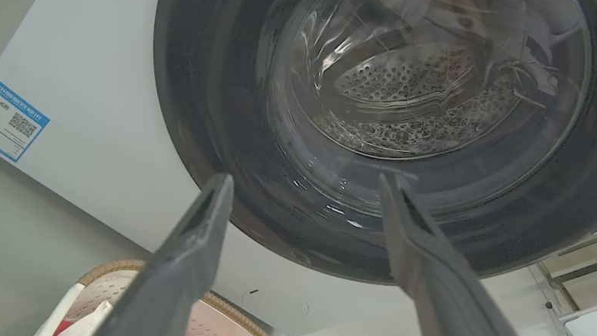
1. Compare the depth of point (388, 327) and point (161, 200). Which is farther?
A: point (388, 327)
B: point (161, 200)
A
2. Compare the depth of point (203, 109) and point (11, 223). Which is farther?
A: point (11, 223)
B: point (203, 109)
A
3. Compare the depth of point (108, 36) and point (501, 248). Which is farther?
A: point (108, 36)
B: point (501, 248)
B
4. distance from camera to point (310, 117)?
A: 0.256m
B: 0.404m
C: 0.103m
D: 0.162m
B
